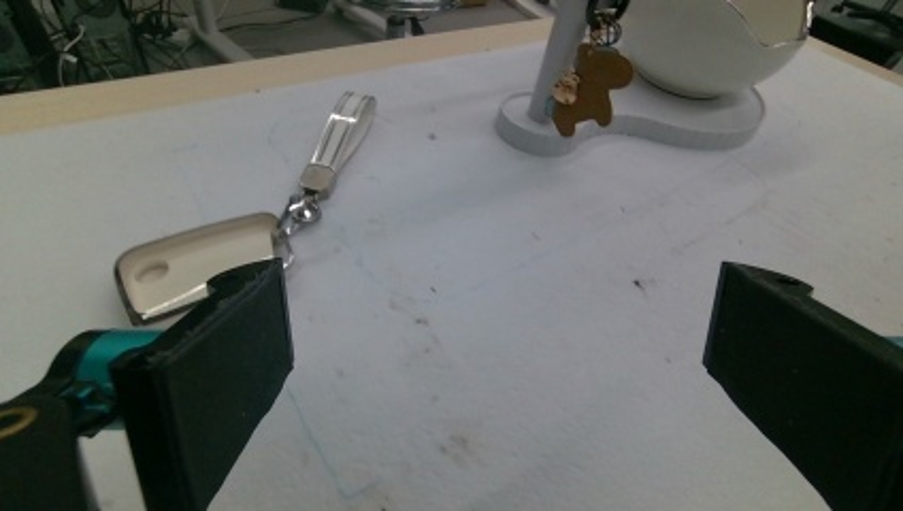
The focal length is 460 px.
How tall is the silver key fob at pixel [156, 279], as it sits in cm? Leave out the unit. 2.0
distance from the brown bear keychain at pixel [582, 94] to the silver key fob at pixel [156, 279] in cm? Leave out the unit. 24.0
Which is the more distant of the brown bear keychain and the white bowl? white bowl
